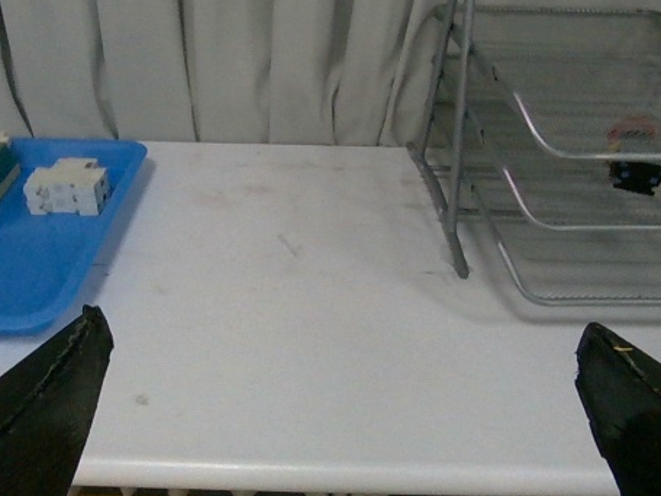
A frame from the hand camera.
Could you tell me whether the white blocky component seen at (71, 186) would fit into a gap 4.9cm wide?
No.
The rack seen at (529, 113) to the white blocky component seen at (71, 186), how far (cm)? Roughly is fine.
43
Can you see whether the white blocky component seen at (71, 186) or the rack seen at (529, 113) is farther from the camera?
white blocky component
